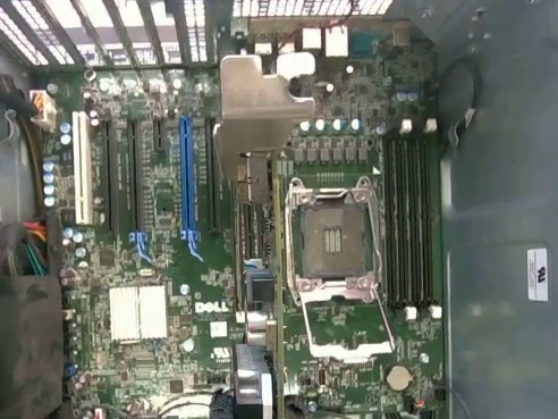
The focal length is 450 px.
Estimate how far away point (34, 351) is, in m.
0.286
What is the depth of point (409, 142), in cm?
36.0
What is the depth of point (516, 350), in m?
0.274
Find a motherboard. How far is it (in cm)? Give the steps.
Location: (163, 251)
Opposite edges: (63, 234), (438, 218)
Size in the image = √((438 − 63)² + (234 − 218)²) = 375 px
True size ≈ 30.2 cm
Distance = focal length × true size ÷ size in the image = 450 × 30.2 ÷ 375 = 36.2 cm
